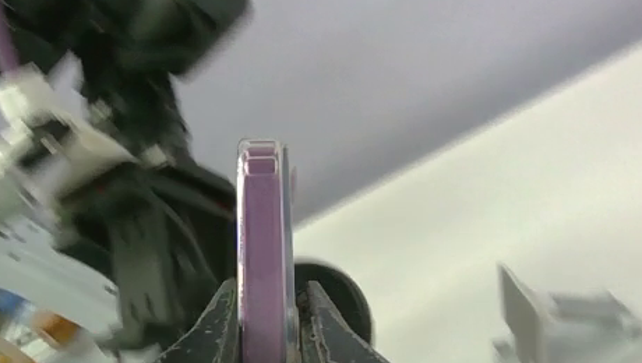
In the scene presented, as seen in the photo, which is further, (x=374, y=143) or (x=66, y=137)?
(x=374, y=143)

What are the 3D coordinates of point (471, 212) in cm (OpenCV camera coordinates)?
(16.5, 3.6, 68.0)

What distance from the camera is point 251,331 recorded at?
11.0 cm

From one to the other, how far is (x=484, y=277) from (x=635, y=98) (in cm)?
26.7

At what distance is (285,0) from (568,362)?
1.619 ft

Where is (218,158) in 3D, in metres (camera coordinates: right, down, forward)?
(-0.143, -0.031, 0.831)

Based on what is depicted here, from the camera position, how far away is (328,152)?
0.843 meters

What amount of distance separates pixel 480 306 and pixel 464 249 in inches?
3.20

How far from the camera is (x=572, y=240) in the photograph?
1.910ft

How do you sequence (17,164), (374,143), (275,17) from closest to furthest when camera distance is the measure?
(17,164) < (275,17) < (374,143)

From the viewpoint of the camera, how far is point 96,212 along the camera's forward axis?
0.297 metres

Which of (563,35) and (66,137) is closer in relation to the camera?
(66,137)

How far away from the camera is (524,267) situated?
58.7 cm

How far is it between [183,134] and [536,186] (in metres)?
0.433

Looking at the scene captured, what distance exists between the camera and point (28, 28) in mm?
324

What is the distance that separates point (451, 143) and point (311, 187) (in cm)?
20.4

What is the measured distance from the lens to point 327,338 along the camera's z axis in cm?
10.1

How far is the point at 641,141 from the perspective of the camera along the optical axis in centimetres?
62.9

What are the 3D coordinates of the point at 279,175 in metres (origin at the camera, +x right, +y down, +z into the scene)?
(-0.009, -0.001, 0.123)

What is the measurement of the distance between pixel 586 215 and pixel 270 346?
1.812ft

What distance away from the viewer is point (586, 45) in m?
0.799

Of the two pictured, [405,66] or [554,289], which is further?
[405,66]

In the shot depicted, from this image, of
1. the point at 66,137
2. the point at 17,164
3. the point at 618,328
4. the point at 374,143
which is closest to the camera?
the point at 17,164
